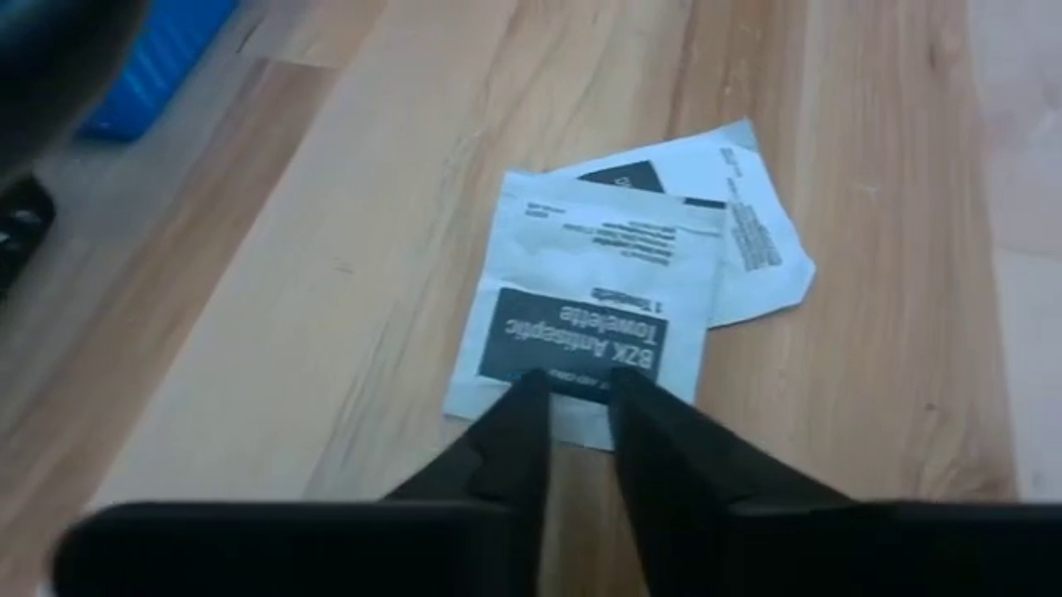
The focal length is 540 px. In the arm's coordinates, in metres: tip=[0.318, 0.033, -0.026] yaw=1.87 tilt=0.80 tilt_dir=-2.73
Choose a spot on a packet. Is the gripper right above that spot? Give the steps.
Packet: pixel (583, 302)
Where the gripper would land: (584, 396)
Gap right in the image ≈ 0.001 m
Gap up in the image ≈ 0.012 m
Image right, in the arm's axes = (cos(yaw), sin(yaw)) = (cos(1.87), sin(1.87)) = (-0.295, 0.956)
Image up, in the arm's axes = (-sin(yaw), cos(yaw)) = (-0.956, -0.295)
Move = gap right × image right + gap up × image up = 0.001 × (-0.295, 0.956) + 0.012 × (-0.956, -0.295) = (-0.012, -0.003) m
New position = tip + move = (0.318, 0.033) + (-0.012, -0.003) = (0.306, 0.030) m
Distance to move = √((-0.012)² + (-0.003)²) = 0.012 m
Lined up (within 0.02 m)? 0.012 < 0.02, so yes
